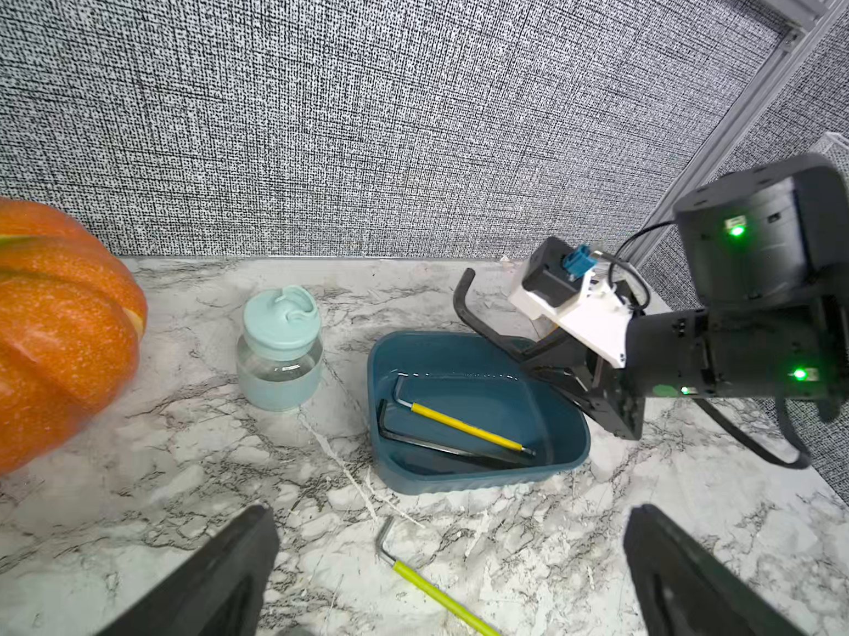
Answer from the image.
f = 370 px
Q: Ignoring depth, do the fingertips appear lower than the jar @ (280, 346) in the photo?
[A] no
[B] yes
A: B
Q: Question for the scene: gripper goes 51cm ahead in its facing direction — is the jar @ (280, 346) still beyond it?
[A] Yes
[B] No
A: B
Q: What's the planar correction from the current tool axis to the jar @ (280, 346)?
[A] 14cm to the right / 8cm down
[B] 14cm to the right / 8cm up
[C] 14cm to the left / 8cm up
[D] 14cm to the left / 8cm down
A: D
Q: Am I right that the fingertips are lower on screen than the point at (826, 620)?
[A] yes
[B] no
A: B
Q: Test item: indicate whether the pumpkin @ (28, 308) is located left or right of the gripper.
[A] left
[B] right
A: A
